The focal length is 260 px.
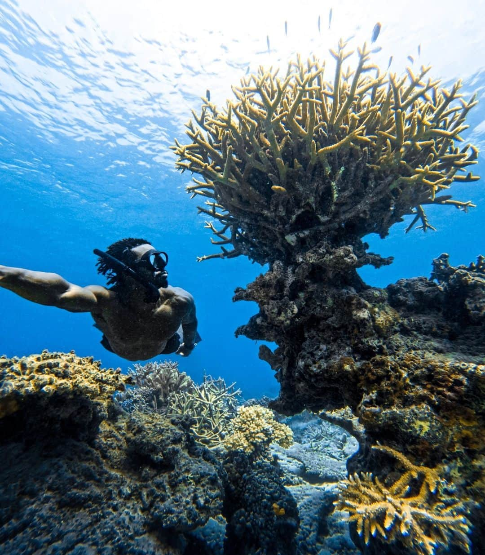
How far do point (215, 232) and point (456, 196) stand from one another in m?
27.7

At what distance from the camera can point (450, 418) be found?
2254mm

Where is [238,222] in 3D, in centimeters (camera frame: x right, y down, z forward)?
(-7, -104, 491)

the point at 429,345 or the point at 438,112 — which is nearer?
the point at 429,345

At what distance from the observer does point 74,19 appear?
12078 millimetres

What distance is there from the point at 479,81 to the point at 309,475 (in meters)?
19.9

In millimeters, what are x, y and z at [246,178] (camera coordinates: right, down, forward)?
(66, -1521, 4012)

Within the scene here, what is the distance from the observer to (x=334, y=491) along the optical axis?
4.48 meters

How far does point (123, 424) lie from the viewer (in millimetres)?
3688

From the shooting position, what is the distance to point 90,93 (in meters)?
15.9

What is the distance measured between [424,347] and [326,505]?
3200mm

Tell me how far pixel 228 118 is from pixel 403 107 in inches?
93.3

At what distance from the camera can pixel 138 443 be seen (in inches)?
131

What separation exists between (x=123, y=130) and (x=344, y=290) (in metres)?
20.8

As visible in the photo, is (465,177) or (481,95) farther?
(481,95)

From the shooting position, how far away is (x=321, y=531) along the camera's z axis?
3.90 m

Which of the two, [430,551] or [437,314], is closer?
[430,551]

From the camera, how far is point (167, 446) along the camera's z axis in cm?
339

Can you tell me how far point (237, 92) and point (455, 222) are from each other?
36.2 m

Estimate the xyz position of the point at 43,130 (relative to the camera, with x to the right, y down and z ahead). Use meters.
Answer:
(-15.26, -11.24, 20.02)

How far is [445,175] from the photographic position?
13.8 ft

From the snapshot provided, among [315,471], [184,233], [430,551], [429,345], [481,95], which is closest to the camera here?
[430,551]

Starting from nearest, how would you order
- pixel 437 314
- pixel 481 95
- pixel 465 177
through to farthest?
pixel 437 314
pixel 465 177
pixel 481 95
